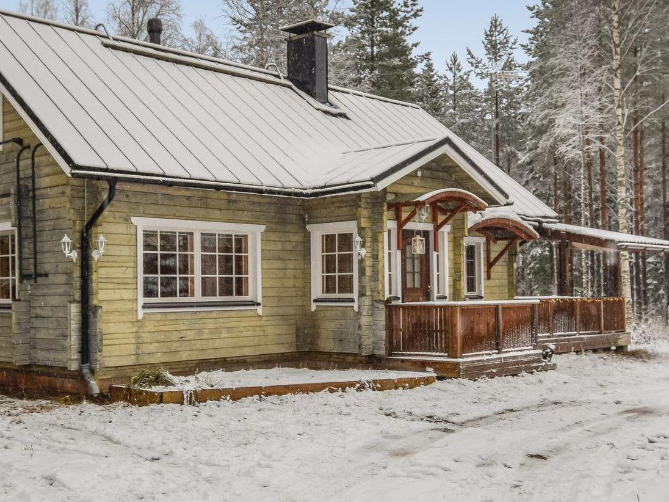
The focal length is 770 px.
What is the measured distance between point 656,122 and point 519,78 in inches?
351

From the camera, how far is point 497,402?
36.9ft

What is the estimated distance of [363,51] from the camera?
32.8 m

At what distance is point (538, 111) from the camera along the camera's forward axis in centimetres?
3084

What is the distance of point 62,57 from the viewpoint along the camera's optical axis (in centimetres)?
1369

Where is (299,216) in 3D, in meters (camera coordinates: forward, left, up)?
(14.50, 0.68, 0.64)

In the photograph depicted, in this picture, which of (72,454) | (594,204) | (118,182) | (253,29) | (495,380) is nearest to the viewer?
(72,454)

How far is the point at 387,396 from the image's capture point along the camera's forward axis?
1155 cm

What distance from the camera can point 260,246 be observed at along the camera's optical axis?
1374cm

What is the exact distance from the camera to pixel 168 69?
15.7 m

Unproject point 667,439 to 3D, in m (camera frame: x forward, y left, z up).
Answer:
(8.37, -3.52, -2.01)

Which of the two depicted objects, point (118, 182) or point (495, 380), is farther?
point (495, 380)

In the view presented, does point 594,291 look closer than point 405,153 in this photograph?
No

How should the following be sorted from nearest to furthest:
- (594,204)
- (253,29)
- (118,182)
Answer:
1. (118,182)
2. (253,29)
3. (594,204)

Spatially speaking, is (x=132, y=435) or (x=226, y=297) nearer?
(x=132, y=435)

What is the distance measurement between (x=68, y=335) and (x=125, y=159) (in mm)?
2773

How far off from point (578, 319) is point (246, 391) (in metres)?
10.3

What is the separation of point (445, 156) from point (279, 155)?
323 cm

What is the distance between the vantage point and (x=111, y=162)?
10.9 meters

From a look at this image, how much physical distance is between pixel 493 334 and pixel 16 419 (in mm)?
8468

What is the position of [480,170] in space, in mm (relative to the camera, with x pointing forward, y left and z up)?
(15306, -2792, 1536)

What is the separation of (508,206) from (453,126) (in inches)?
1060

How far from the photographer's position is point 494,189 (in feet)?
51.3
